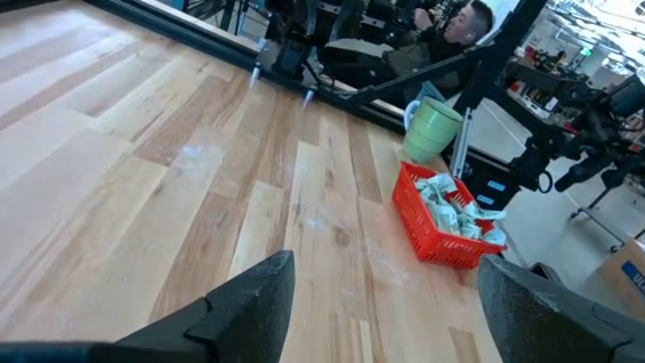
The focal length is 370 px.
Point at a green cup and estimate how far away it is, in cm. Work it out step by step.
Pixel: (433, 121)
Opposite edges: (405, 152), (445, 104)
Apparent span = sqrt((445 - 405)**2 + (152 - 104)**2) = 62 px
Physical span ~ 11.4 cm
Distance from the camera = focal length * physical span / apparent span = 370 * 11.4 / 62 = 68.0 cm
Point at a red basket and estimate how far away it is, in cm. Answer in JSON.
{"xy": [451, 250], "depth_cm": 44.7}
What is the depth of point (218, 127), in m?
0.49
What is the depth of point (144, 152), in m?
0.39
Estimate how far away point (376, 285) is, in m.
0.39
